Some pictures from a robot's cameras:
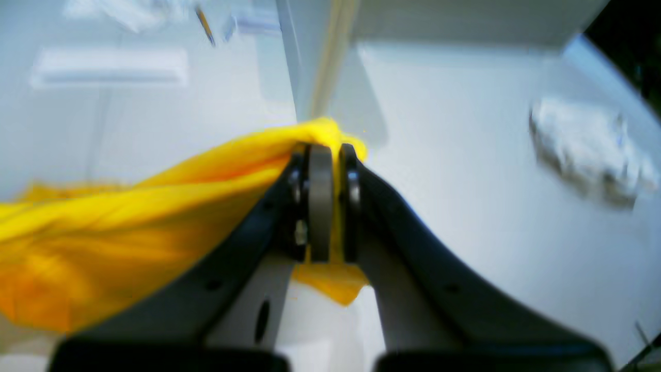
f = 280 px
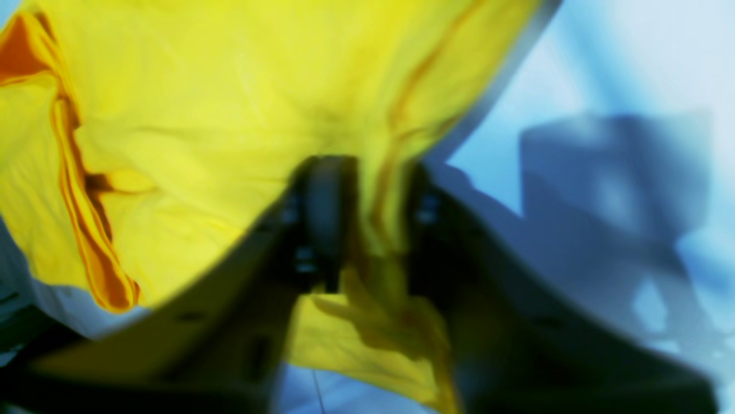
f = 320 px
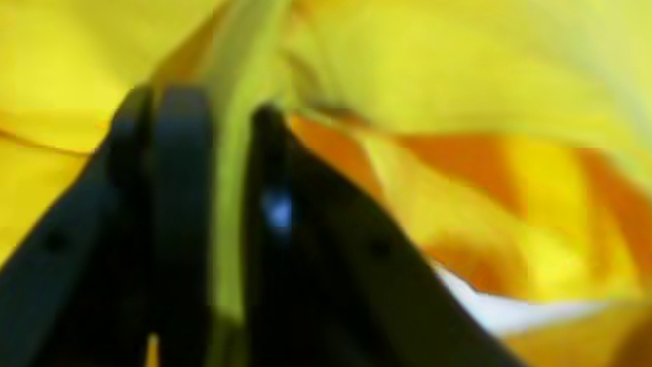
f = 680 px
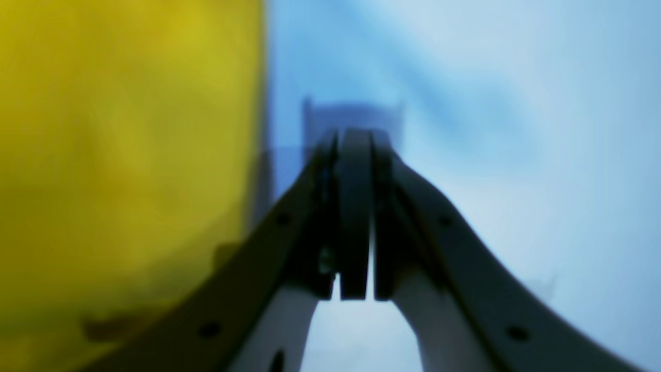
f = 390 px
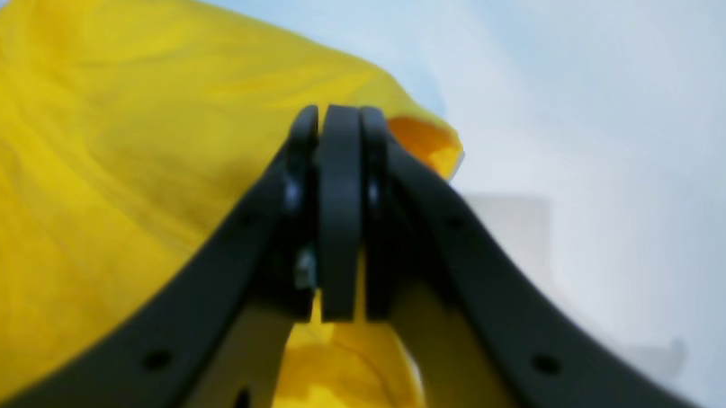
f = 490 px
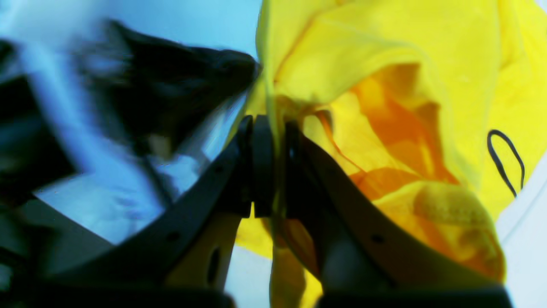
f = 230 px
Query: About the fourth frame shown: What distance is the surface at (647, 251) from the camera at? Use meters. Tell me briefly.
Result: Roughly 0.180 m from the viewpoint.
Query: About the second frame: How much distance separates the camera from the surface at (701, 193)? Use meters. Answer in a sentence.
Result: It's roughly 0.078 m from the lens.
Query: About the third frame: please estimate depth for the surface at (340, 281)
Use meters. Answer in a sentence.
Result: That's 0.077 m.
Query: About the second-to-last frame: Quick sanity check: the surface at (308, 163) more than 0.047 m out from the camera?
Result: yes
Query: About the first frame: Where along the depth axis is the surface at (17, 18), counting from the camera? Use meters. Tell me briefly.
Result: Somewhere near 0.493 m.
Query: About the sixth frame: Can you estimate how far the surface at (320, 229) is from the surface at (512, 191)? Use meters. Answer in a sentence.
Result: My estimate is 0.199 m.
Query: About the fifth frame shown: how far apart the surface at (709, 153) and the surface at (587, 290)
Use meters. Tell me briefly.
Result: 0.073 m or so.
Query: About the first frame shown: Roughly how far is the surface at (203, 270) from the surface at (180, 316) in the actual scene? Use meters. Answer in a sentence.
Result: I'd say 0.013 m.
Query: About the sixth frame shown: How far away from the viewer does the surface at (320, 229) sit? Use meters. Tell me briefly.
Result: 0.075 m.
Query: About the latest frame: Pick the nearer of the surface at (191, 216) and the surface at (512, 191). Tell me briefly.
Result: Should be the surface at (191, 216).
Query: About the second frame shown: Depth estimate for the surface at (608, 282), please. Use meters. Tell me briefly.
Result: Estimated at 0.095 m.
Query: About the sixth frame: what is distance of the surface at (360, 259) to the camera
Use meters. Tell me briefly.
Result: Roughly 0.053 m from the viewpoint.
